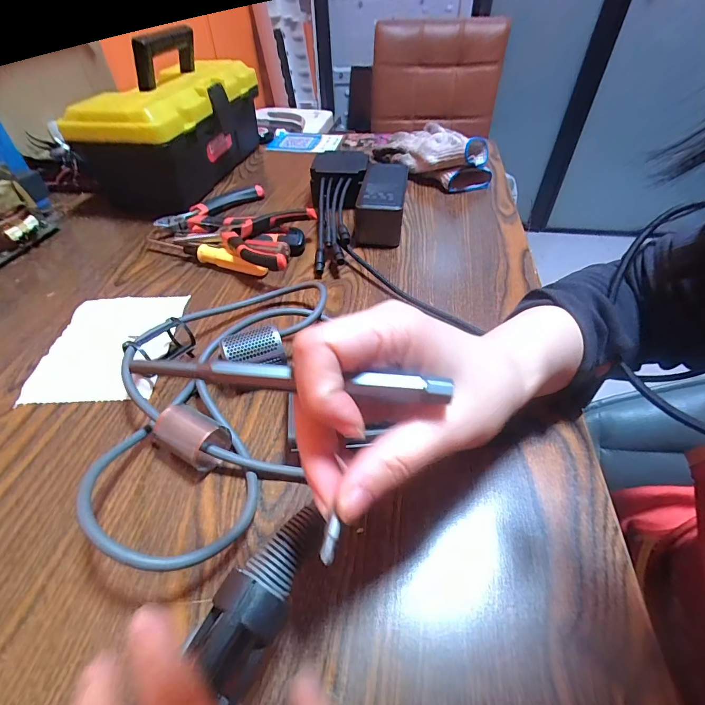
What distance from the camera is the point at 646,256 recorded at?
0.269m

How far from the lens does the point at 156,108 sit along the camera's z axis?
428mm

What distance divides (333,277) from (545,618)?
0.325m

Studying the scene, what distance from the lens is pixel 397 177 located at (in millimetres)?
443

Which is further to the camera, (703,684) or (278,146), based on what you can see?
(278,146)

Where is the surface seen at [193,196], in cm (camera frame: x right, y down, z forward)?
(-22.6, -22.2, 53.1)

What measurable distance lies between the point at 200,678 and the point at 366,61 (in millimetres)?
1742

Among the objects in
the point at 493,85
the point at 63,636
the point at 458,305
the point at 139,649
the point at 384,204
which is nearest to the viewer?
the point at 139,649

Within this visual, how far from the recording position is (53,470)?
0.254m

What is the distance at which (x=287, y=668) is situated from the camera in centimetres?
18.1

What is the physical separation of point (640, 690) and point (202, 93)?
687 millimetres

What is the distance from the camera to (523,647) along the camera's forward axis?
0.609 feet

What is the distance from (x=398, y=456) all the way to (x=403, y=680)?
127 mm

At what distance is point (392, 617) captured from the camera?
195 mm

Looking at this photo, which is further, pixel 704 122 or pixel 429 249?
pixel 704 122

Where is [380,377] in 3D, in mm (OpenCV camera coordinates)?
(10, 9, 141)

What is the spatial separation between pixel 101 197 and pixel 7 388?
35.4 cm

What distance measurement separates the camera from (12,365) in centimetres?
31.8

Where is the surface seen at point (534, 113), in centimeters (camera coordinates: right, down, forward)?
(60.3, -79.2, 123.9)

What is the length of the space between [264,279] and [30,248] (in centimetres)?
29.6

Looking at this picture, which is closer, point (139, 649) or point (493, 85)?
point (139, 649)

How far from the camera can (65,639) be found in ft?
0.622

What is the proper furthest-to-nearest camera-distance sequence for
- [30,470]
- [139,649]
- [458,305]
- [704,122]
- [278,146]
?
[704,122], [278,146], [458,305], [30,470], [139,649]
